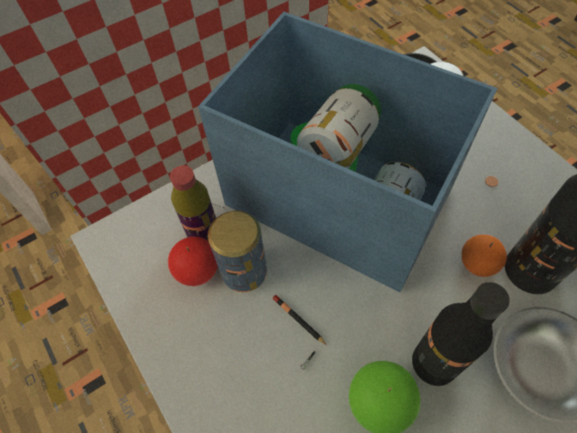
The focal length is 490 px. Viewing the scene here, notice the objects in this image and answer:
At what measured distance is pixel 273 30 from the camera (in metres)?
0.654

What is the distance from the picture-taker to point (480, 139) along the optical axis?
0.821 meters

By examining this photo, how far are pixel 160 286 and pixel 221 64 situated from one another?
60.7 centimetres

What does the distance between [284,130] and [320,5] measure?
1.583ft

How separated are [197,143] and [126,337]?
27.14 inches

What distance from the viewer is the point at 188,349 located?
65.6 cm

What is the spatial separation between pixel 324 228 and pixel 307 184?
0.291 ft

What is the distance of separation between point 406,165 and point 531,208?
219mm

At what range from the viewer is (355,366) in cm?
63.6

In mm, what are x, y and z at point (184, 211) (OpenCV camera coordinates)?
(-137, -6, 643)

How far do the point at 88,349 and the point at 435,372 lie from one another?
1.363 meters

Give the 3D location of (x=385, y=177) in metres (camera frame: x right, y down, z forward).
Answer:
(0.140, -0.057, 0.702)

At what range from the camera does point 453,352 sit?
19.80 inches

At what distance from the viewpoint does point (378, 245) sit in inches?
24.15

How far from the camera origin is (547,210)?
1.891ft

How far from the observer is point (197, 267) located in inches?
25.79

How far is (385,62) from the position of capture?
636mm

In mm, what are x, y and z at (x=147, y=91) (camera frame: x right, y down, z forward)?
(-302, -268, 1048)
